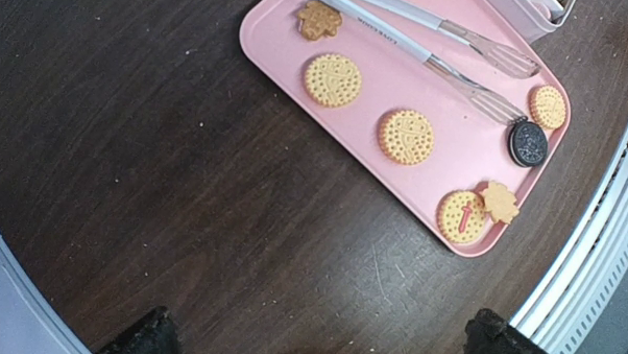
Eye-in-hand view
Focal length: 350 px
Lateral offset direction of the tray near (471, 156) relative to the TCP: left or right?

right

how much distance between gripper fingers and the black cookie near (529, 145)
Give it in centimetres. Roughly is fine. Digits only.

30

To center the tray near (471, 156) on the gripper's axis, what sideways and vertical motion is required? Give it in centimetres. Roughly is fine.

14 right; 4 down

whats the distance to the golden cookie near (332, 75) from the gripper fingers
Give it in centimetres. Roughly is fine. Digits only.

23

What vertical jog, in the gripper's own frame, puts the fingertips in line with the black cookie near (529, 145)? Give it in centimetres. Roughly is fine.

3 down

